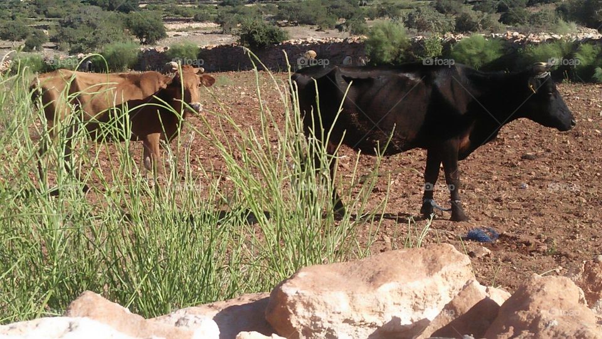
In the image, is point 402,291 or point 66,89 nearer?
point 402,291

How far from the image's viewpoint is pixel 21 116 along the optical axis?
2.83 meters

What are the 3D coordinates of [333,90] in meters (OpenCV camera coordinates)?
(0.28, -0.68, 6.79)

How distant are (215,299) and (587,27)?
2615cm

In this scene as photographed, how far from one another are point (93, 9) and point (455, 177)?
4921cm

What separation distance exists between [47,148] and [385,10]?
4548 centimetres

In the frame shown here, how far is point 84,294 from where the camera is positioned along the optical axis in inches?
72.9

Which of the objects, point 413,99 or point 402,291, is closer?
point 402,291

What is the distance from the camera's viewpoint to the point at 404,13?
42.6 meters

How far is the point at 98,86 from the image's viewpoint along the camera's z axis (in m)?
7.96

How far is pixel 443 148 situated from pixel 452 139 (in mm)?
110

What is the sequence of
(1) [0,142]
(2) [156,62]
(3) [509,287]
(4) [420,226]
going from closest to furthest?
(1) [0,142]
(3) [509,287]
(4) [420,226]
(2) [156,62]

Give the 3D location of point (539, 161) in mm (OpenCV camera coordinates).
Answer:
(2531, -80, 8383)

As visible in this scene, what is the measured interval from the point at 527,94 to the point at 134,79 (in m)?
4.38

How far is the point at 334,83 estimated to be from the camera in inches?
267

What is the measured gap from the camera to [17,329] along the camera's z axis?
5.37 ft

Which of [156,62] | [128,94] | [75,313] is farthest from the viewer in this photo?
[156,62]

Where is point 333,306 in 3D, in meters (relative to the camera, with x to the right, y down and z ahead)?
(0.08, 0.33, 1.92)

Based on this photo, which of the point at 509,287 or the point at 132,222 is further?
the point at 509,287

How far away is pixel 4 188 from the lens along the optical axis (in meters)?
2.69

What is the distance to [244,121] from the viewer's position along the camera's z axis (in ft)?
34.5

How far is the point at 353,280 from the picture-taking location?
2020mm

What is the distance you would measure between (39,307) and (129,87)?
20.8 feet
